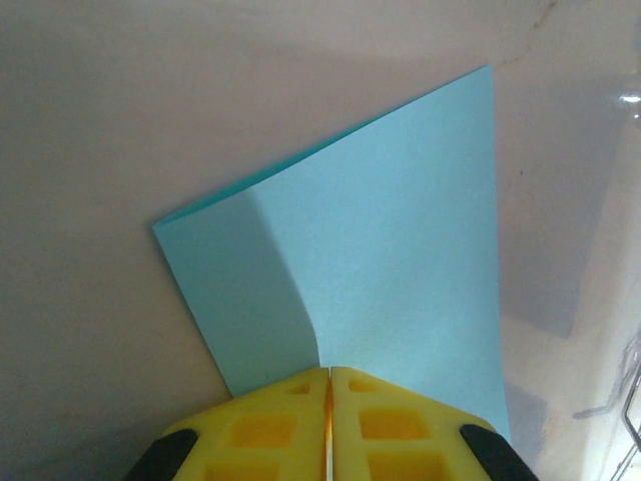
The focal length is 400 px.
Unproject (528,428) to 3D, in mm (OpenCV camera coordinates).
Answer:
(111, 101, 208)

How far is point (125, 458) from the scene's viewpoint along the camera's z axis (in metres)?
0.07

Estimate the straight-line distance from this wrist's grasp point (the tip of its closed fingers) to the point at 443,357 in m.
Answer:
0.05

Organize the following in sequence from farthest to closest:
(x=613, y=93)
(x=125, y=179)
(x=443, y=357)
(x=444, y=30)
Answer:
(x=613, y=93) → (x=443, y=357) → (x=444, y=30) → (x=125, y=179)

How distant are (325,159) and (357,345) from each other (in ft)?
0.15

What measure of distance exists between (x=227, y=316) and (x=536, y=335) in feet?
0.54

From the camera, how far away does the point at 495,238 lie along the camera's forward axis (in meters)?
0.13

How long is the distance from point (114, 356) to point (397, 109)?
7.2cm

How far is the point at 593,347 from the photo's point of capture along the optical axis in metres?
0.26

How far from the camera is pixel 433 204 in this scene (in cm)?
10.3

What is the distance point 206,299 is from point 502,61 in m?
0.10

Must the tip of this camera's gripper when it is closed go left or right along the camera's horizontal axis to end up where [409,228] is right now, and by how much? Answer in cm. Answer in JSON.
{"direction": "right", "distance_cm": 2.1}

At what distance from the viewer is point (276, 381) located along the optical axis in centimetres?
8.3

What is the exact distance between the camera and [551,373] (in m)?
0.21

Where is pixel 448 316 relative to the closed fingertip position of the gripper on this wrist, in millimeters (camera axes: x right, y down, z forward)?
(38, -11, 29)

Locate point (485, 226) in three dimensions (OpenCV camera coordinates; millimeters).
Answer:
(52, -4, 124)

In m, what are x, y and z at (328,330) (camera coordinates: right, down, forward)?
(0.002, 0.020, 0.089)

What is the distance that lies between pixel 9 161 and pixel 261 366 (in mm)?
54

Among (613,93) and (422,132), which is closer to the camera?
(422,132)

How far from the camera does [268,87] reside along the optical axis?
0.217 ft

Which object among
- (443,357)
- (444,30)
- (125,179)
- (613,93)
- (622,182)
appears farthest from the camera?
(622,182)

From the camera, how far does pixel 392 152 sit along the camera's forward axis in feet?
0.29

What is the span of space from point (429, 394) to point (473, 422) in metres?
0.07

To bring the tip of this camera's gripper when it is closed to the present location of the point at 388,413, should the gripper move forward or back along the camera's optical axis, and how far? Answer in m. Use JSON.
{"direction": "back", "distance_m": 0.023}

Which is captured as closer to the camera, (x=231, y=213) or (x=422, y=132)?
(x=231, y=213)

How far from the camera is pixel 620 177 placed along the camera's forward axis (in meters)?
0.21

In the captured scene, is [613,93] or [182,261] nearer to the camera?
[182,261]
